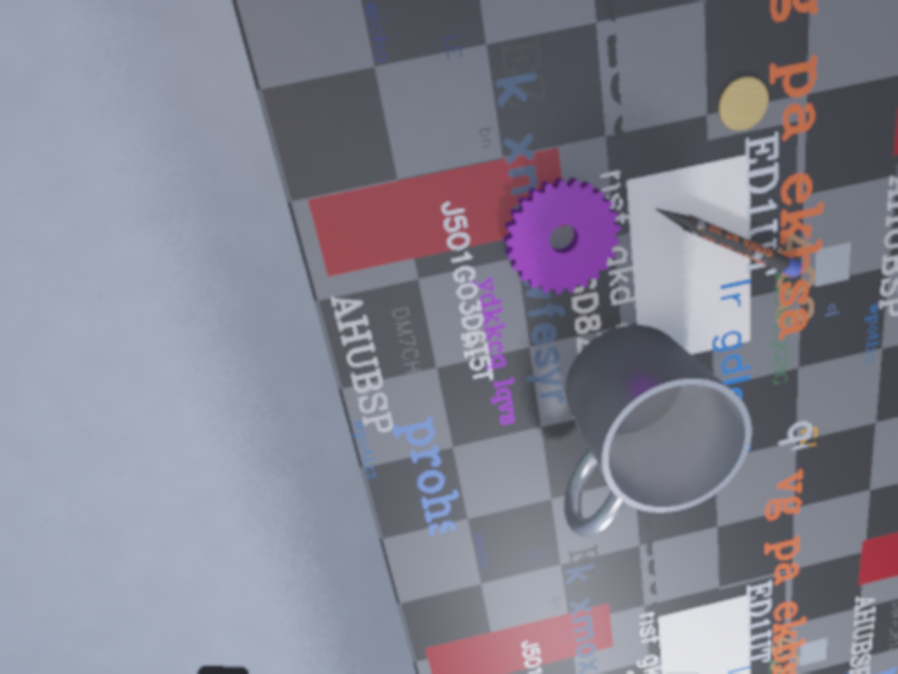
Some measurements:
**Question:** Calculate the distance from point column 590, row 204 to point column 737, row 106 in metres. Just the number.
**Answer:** 0.089

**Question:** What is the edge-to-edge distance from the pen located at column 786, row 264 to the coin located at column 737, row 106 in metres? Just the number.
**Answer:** 0.047

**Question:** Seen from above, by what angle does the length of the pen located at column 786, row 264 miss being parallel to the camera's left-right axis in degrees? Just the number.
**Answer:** 23

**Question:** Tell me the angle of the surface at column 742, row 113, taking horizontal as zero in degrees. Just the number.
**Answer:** 0

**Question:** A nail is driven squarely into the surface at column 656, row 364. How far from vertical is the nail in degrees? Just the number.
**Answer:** 89

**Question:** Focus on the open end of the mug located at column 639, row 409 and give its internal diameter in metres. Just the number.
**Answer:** 0.072

